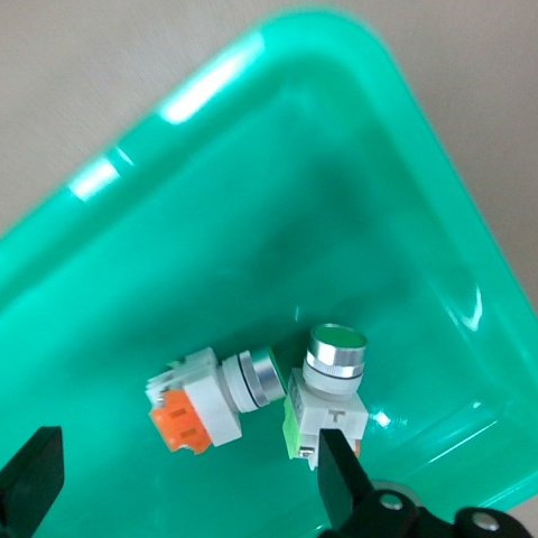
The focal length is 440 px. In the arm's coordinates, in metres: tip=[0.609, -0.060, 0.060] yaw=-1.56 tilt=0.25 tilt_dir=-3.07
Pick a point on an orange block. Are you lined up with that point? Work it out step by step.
Orange block: pixel (181, 421)
Where the gripper would land: (195, 386)
Error right in the image ≈ -0.008 m
Error up in the image ≈ -0.021 m
Image right, in the arm's axes = (cos(yaw), sin(yaw)) = (cos(-1.56), sin(-1.56)) = (0.011, -1.000)
Image up, in the arm's axes = (-sin(yaw), cos(yaw)) = (1.000, 0.011)
Move = error right * image right + error up * image up = -0.008 * (0.011, -1.000) + (-0.021) * (1.000, 0.011) = (-0.021, 0.008) m
Target = tip + move = (0.609, -0.060) + (-0.021, 0.008) = (0.588, -0.052) m
Distance to move = sqrt((-0.021)^2 + 0.008^2) = 0.022 m
Lined up (within 0.02 m)? 0.022 >= 0.02, so no
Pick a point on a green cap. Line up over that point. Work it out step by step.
Green cap: pixel (341, 336)
Where the gripper would land: (195, 386)
Error right in the image ≈ 0.069 m
Error up in the image ≈ 0.014 m
Image right, in the arm's axes = (cos(yaw), sin(yaw)) = (cos(-1.56), sin(-1.56)) = (0.011, -1.000)
Image up, in the arm's axes = (-sin(yaw), cos(yaw)) = (1.000, 0.011)
Move = error right * image right + error up * image up = 0.069 * (0.011, -1.000) + 0.014 * (1.000, 0.011) = (0.015, -0.069) m
Target = tip + move = (0.609, -0.060) + (0.015, -0.069) = (0.624, -0.129) m
Distance to move = sqrt(0.015^2 + (-0.069)^2) = 0.071 m
Lined up before the move (within 0.02 m)? 0.071 >= 0.02, so no
